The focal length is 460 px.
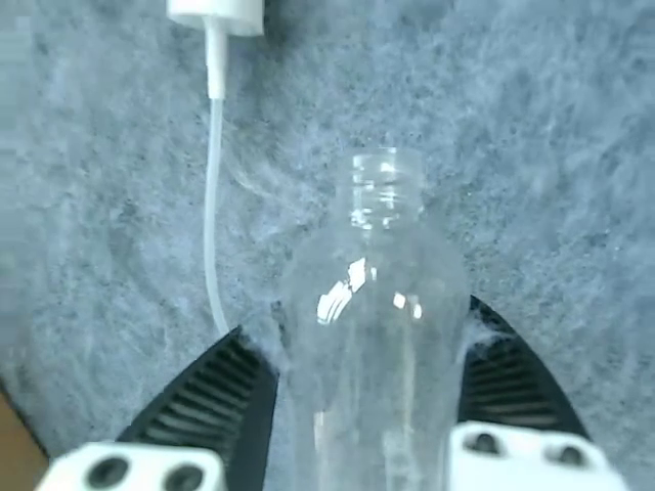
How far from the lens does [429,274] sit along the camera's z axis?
0.401 ft

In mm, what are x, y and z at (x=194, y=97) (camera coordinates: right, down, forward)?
(-37, -41, 131)

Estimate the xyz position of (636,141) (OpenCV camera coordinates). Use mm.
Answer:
(76, -25, 113)

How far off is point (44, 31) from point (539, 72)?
0.448 feet

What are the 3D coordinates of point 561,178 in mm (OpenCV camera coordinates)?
(60, -17, 119)

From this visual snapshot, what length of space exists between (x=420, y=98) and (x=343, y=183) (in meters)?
0.030

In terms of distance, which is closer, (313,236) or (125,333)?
(313,236)

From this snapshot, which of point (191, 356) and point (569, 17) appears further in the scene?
point (191, 356)

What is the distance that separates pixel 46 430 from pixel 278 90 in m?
0.154

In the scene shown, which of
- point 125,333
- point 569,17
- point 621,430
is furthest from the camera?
point 125,333

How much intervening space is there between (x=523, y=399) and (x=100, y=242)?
0.129 metres

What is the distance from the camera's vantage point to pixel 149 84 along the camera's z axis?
0.434 feet

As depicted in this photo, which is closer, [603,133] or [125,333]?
[603,133]

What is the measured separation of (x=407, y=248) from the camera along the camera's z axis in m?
0.122

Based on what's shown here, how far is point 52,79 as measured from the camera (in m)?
0.137

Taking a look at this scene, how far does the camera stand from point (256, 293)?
5.66 inches

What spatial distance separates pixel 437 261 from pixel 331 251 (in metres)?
0.029

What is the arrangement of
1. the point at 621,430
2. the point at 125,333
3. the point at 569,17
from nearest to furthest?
the point at 569,17
the point at 621,430
the point at 125,333

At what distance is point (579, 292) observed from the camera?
0.412 feet

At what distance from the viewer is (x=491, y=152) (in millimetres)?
120

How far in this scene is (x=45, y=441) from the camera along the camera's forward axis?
175 millimetres

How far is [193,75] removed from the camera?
12.9cm

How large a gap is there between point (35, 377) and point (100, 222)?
7.0 cm
